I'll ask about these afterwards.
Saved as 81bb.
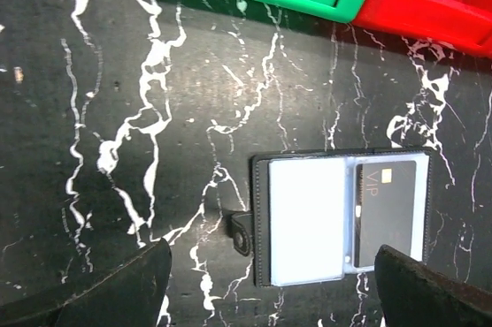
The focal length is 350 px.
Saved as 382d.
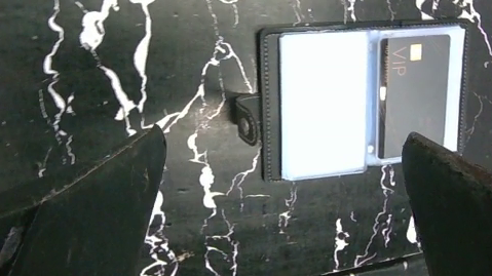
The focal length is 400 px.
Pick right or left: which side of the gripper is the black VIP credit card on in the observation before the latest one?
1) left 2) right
2)
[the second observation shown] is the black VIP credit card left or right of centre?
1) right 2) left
1)
